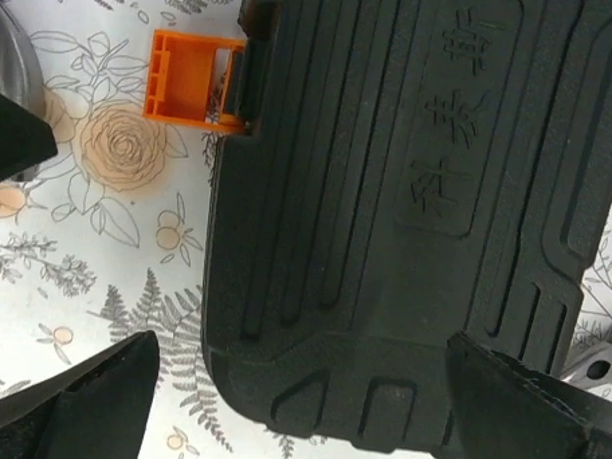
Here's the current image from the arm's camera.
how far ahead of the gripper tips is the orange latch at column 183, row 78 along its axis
12 centimeters
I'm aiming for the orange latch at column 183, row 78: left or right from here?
Left
